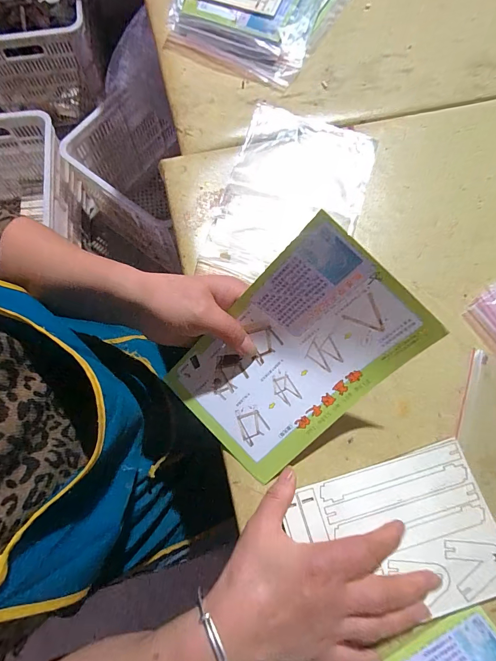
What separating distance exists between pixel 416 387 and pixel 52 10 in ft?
6.465

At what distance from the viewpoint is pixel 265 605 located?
0.236 meters

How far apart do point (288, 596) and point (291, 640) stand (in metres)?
0.033

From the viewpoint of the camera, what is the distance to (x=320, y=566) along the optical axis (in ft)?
0.817

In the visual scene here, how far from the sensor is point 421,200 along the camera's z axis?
0.419 m

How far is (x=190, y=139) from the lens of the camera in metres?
0.437

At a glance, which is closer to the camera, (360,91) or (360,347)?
(360,347)

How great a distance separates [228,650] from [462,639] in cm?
20.7

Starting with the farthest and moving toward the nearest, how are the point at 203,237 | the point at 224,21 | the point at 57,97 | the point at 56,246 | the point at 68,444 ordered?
the point at 57,97, the point at 224,21, the point at 203,237, the point at 56,246, the point at 68,444

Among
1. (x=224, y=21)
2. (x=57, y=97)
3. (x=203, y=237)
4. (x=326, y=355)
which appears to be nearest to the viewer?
(x=326, y=355)

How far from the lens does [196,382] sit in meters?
0.325

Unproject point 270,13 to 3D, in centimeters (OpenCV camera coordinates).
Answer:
(2.7, -41.2, 46.7)

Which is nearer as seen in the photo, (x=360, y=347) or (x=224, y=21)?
(x=360, y=347)

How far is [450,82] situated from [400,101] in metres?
0.072

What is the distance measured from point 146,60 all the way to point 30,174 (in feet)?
1.714

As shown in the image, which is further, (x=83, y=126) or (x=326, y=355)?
(x=83, y=126)

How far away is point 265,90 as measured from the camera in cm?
46.5

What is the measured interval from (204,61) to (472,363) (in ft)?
1.656

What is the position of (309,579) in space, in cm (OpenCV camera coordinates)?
(4.5, 18.5, 24.4)

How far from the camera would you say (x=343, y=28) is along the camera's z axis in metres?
0.508

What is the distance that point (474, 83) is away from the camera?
47.9cm

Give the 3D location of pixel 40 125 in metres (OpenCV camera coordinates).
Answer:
(-0.611, -0.595, 0.990)

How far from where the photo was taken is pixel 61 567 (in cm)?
21.2
